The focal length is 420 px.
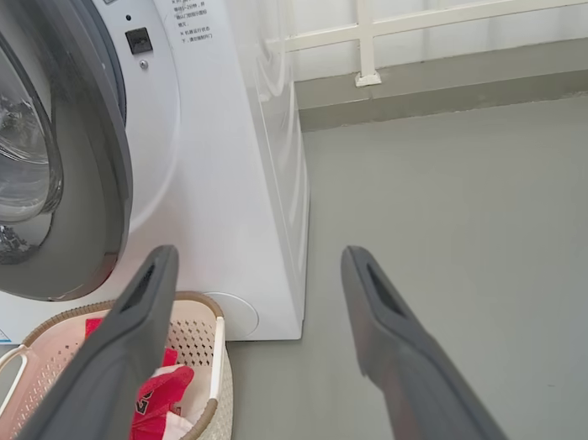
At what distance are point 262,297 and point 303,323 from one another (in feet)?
0.449

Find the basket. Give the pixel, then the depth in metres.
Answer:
[204, 426], 0.406 metres

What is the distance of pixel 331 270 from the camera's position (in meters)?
0.766

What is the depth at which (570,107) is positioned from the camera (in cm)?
113.6

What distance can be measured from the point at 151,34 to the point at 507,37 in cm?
128.6

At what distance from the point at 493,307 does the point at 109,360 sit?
2.230 ft

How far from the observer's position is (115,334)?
77 millimetres

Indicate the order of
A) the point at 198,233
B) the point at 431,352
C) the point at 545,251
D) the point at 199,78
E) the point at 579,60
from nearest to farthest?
the point at 431,352
the point at 199,78
the point at 198,233
the point at 545,251
the point at 579,60

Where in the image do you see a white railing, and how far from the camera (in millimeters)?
[467, 12], 1226 millimeters

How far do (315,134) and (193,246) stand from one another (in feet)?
2.708

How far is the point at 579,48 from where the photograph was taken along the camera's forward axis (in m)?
1.257

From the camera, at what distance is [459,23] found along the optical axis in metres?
1.317

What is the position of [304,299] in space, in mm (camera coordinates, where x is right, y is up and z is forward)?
(17, -137, 715)

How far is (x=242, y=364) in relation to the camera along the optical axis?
0.625 metres

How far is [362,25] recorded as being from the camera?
1.223 m

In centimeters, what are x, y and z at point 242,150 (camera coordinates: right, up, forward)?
(-5.5, 7.3, 43.5)

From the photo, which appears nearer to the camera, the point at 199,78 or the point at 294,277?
the point at 199,78

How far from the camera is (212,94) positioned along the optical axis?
399 mm

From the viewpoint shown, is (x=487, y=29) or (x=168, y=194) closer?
(x=168, y=194)
